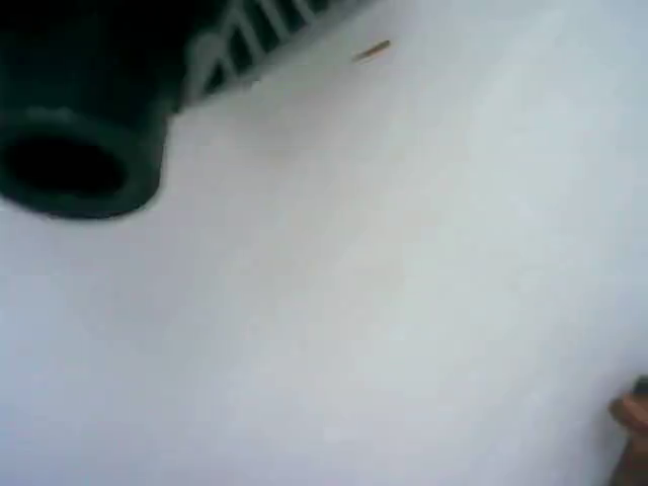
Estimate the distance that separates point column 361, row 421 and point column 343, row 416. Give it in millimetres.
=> 7 millimetres
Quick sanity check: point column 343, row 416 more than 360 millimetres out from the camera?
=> nope
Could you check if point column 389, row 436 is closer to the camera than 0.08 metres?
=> nope
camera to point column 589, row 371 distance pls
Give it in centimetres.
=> 18.4 centimetres
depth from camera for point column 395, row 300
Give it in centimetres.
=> 19.0 centimetres
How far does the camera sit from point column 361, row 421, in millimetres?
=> 179 millimetres
